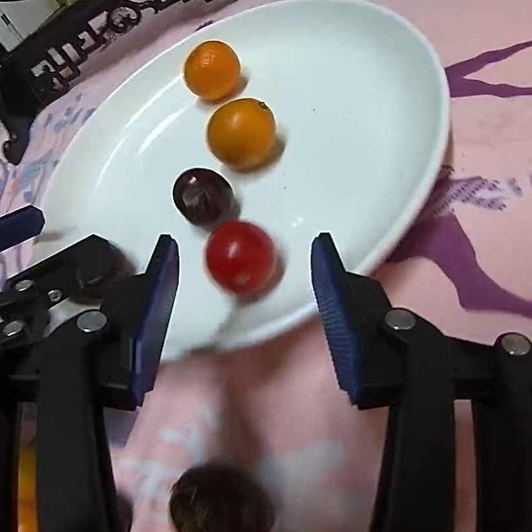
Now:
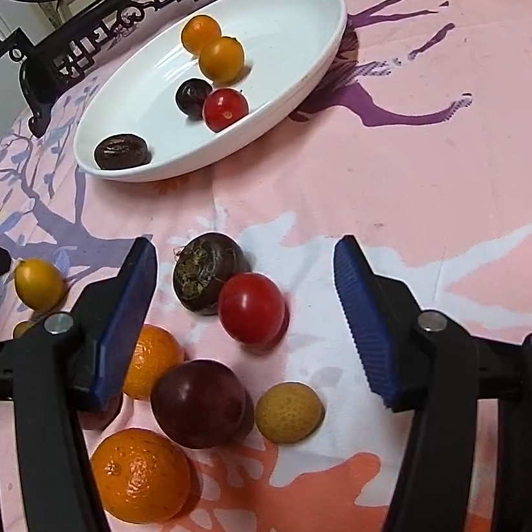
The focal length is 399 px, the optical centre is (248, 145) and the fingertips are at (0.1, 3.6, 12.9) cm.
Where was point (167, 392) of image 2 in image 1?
out of view
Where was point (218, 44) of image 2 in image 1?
[237, 112]
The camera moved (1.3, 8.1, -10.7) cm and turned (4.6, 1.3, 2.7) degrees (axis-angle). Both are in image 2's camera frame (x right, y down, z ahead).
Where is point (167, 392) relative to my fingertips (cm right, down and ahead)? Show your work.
Match in image 1: out of view, so can't triangulate
Depth ≈ 13.0 cm
Right of the camera ≈ -3.1 cm
Down from the camera ≈ 9.5 cm
From the fingertips = (right, down, depth) − fingertips = (-3.1, 9.5, 13.0) − (0.1, 3.6, 12.9) = (-3.2, 5.9, 0.1) cm
Is that point where the fingertips would close? no
